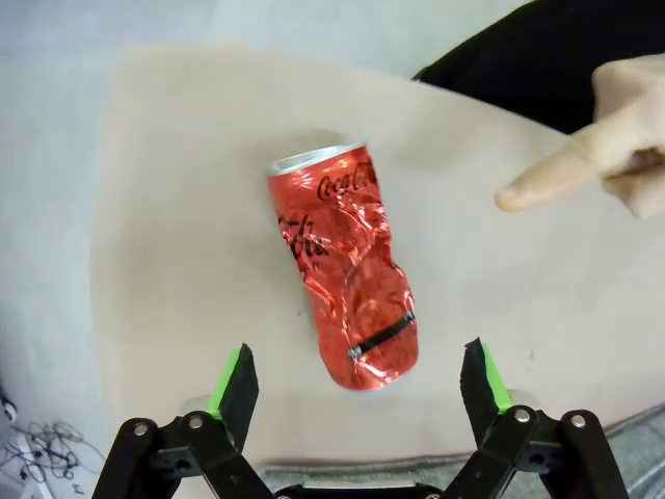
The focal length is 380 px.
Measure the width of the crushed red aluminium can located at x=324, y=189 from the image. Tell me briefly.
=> I'd estimate 0.043 m.
